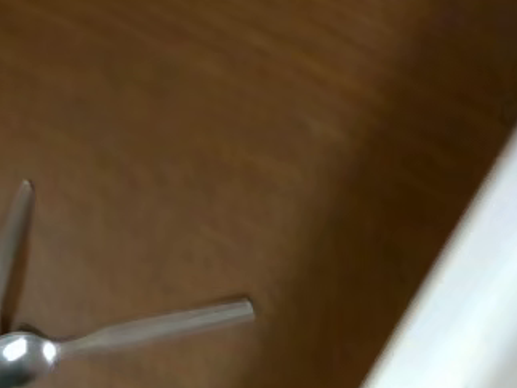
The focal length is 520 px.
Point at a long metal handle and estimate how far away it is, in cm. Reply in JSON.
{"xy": [119, 335], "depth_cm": 24.9}
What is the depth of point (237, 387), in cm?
24.6
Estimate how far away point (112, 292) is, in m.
0.244
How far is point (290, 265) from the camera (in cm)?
22.8
